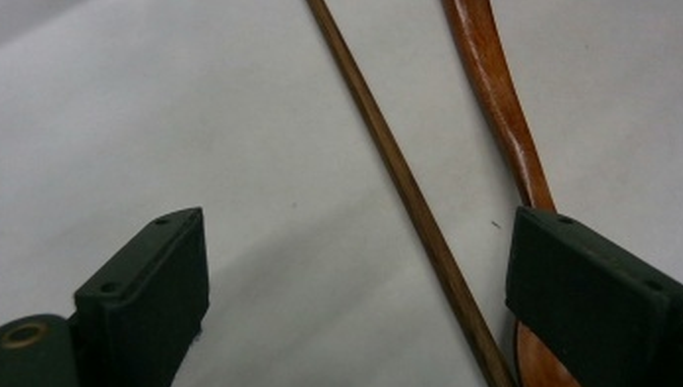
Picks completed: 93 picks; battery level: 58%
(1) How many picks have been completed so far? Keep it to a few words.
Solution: 93 picks
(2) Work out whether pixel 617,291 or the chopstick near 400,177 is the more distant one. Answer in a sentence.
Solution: The chopstick near 400,177 is farther.
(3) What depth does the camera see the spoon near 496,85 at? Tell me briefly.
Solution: Roughly 14.9 centimetres.
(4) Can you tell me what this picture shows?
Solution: A thin brown wooden stick and a glossy reddish-brown wooden utensil that looks like a spoon lie on a white surface, with two dark gripper fingers in the foreground.
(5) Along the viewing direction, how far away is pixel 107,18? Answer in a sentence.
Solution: It's roughly 13.9 centimetres from the lens.
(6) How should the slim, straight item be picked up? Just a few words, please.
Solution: Gently, across its narrow width
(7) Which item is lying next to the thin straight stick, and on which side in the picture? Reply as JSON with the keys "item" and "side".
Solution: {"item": "glossy wooden utensil", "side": "right"}
